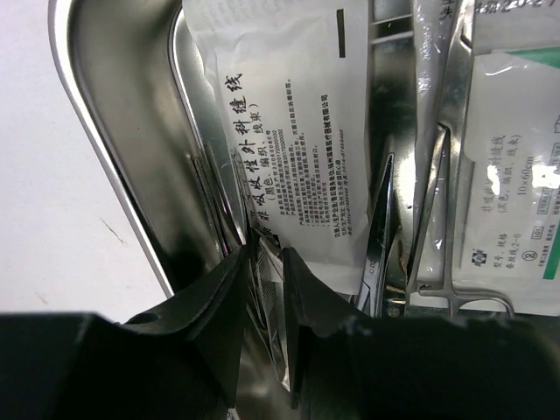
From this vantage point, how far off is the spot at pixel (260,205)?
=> 0.141 meters
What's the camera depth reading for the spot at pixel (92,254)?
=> 0.202 meters
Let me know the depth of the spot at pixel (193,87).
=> 0.126 meters
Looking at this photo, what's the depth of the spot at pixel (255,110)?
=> 0.120 meters
